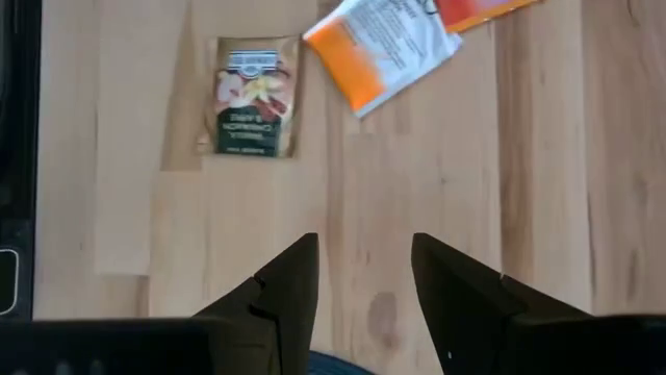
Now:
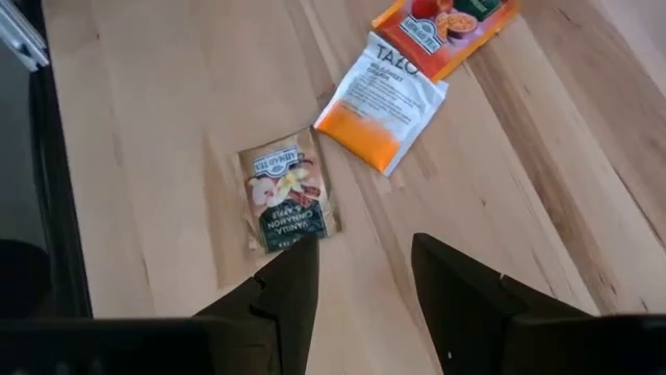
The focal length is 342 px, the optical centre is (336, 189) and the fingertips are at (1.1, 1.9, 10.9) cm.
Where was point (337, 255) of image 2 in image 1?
[280, 181]
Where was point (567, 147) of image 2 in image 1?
[553, 155]
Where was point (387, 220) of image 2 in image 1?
[342, 162]
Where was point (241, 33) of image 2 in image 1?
out of view
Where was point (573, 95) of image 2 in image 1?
[588, 102]
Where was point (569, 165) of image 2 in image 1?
[546, 174]
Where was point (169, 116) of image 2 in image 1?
out of view
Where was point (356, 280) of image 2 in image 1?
[290, 209]
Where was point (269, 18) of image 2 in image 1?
out of view
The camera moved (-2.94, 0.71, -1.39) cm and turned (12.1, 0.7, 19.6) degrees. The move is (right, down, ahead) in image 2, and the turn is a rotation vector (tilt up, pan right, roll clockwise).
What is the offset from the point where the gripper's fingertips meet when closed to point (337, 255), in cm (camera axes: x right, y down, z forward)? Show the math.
Same point in image 1: (280, 181)
Lens distortion: small
With the camera's turn undone = (280, 181) rotated by (-12.1, -0.7, -19.6) degrees = (287, 273)
Shift in x = 287 - 337 = -50 px
Pixels from centre = 287 - 336 = -49 px
Depth = (focal length × move right - pixels from centre × move ahead) / shift = (342 × (-2.94) - (-49) × (-1.39)) / (-50) = (-1005.48 - 68.11) / (-50) = -1073.59 / (-50) = 21.5 cm
Right of the camera = (x - centre x) × depth / focal length = (337 - 336) × 21.5 / 342 = 0.1 cm
Down from the camera = (y - centre y) × depth / focal length = (255 - 189) × 21.5 / 342 = 4.1 cm
From the fingertips = (right, down, depth) - fingertips = (0.1, 4.1, 21.5) - (1.1, 1.9, 10.9) = (-1.0, 2.2, 10.6) cm
Between the fingers? no
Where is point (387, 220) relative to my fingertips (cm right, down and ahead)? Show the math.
Same point in image 1: (342, 162)
Lens distortion: small
With the camera's turn undone = (342, 162) rotated by (-12.1, -0.7, -19.6) degrees = (341, 233)
Shift in x = 341 - 387 = -46 px
Pixels from centre = 341 - 336 = 5 px
Depth = (focal length × move right - pixels from centre × move ahead) / shift = (342 × (-2.94) - 5 × (-1.39)) / (-46) = (-1005.48 - (-6.95)) / (-46) = -998.53 / (-46) = 21.7 cm
Right of the camera = (x - centre x) × depth / focal length = (387 - 336) × 21.7 / 342 = 3.2 cm
Down from the camera = (y - centre y) × depth / focal length = (220 - 189) × 21.7 / 342 = 2.0 cm
From the fingertips = (right, down, depth) - fingertips = (3.2, 2.0, 21.7) - (1.1, 1.9, 10.9) = (2.1, 0.1, 10.8) cm
Between the fingers? no
